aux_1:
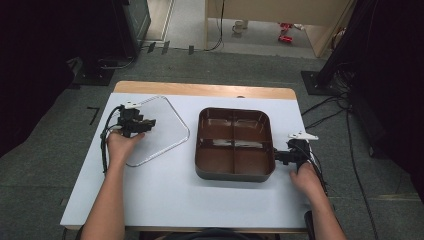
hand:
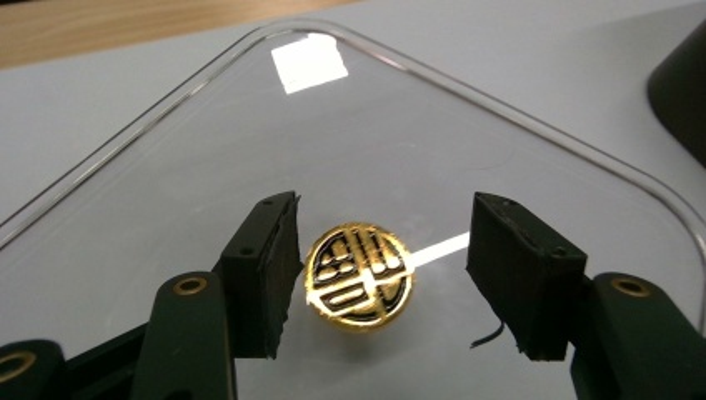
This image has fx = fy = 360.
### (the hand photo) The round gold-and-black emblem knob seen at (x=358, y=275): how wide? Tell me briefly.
0.032m wide.

